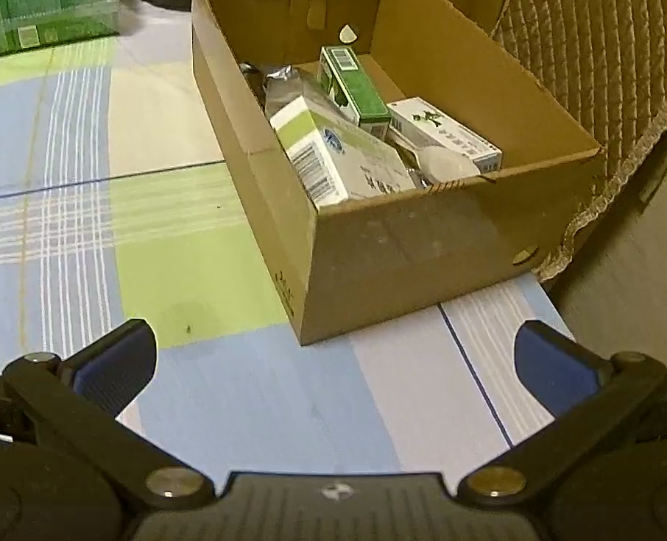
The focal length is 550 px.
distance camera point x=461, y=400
33.5 centimetres
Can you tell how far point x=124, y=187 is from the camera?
43.2 centimetres
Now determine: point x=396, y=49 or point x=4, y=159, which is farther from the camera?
Point x=396, y=49
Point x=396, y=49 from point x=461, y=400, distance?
37.4 centimetres
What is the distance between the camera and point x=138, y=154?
45.7 centimetres
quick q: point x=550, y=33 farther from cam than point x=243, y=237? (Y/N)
Y
